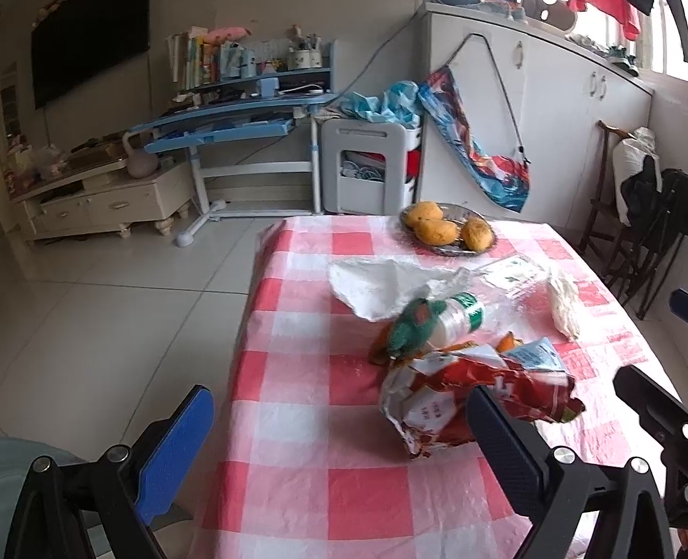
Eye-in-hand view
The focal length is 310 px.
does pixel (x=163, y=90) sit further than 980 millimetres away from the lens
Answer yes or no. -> yes
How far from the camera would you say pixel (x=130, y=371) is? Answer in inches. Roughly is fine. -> 30 inches
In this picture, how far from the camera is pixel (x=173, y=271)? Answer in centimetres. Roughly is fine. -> 116 centimetres
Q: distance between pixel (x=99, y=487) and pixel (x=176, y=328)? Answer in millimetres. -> 995 millimetres
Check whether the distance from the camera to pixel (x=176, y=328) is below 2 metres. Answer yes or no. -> yes
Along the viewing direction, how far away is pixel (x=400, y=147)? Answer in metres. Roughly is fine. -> 1.13 metres
